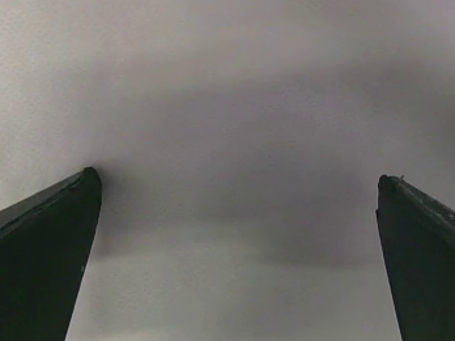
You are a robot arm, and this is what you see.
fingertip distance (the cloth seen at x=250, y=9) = 5.0 cm
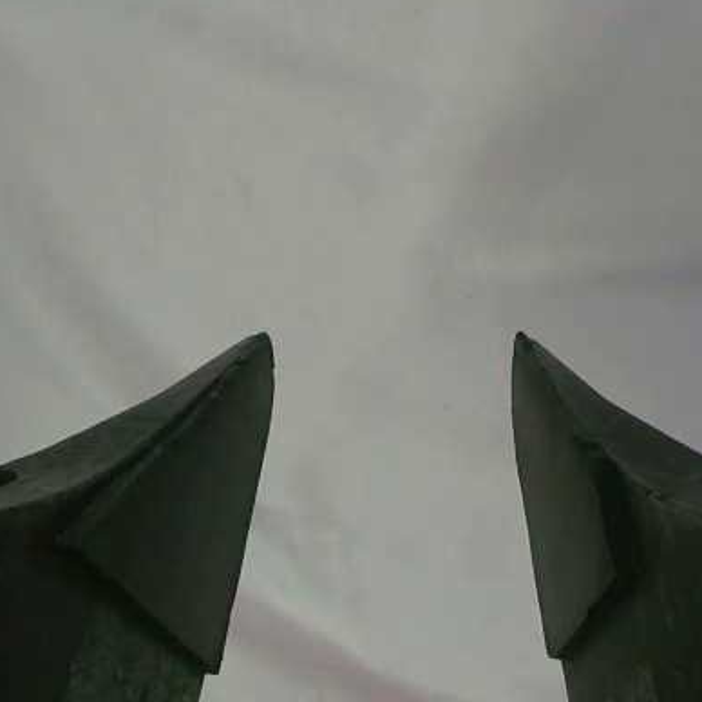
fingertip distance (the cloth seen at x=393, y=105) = 11.0 cm
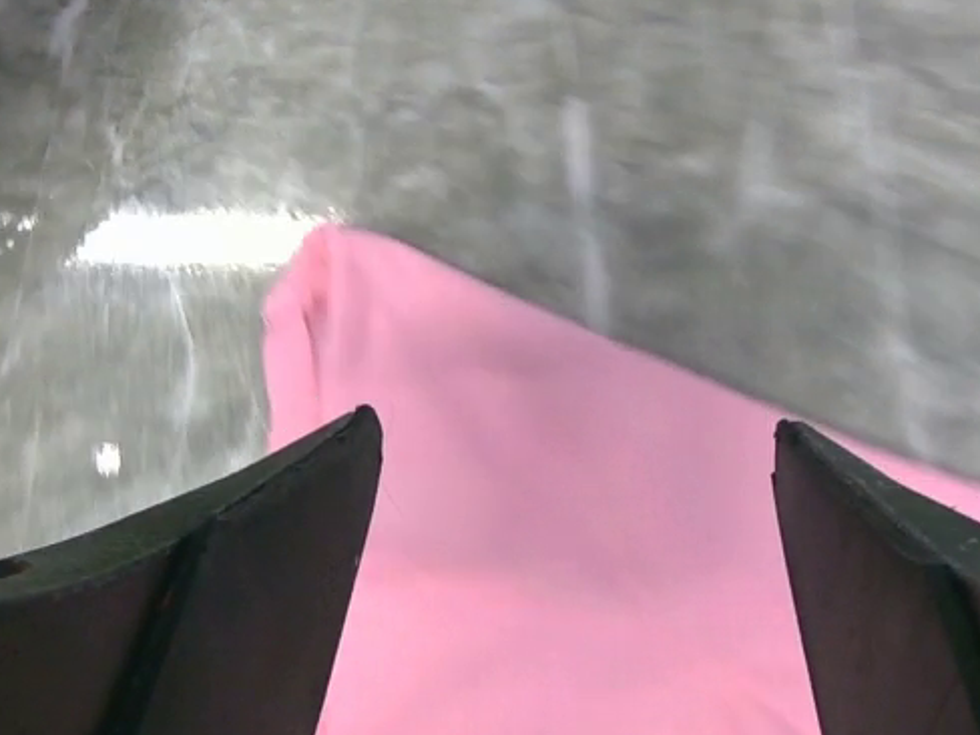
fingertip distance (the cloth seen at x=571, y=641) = 14.3 cm
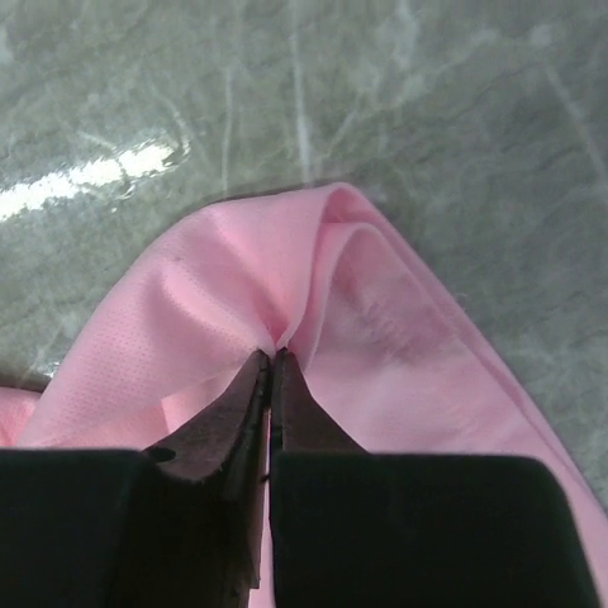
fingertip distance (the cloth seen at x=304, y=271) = 3.0 cm
